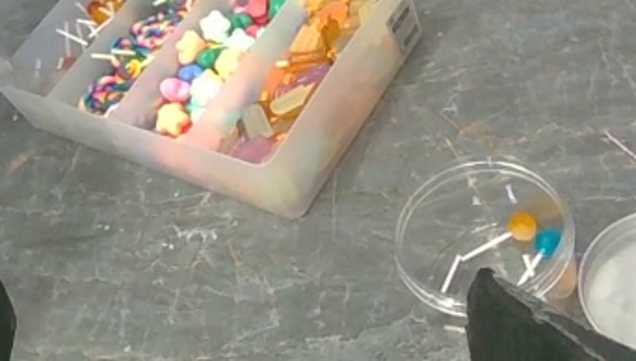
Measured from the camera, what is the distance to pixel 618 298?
40.3cm

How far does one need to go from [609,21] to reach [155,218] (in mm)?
316

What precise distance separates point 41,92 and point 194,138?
0.205 m

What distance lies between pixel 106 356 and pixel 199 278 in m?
0.075

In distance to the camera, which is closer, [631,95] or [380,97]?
[631,95]

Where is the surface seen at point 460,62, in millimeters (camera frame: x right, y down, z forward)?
(91, -76, 535)

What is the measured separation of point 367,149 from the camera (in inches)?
20.37

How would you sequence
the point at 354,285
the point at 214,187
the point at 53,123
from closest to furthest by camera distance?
the point at 354,285 < the point at 214,187 < the point at 53,123

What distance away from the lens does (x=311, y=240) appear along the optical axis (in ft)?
1.601

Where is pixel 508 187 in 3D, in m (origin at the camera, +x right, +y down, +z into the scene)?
(0.106, 0.004, 0.464)

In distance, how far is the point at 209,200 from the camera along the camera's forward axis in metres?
0.536

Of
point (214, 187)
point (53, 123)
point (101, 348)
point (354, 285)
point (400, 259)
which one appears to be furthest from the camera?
point (53, 123)

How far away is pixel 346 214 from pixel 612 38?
19.3 centimetres

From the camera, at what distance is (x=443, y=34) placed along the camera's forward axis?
55.6 centimetres

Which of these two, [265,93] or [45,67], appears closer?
[265,93]

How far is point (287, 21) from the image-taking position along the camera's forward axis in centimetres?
55.4

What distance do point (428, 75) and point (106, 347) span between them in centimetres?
27.1

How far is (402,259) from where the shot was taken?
0.455 meters

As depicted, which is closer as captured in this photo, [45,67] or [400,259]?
[400,259]

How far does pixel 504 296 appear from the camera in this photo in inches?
5.15

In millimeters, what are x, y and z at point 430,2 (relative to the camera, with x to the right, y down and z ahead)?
(77, -124, 578)

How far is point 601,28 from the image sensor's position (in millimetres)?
512

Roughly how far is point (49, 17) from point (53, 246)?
200mm
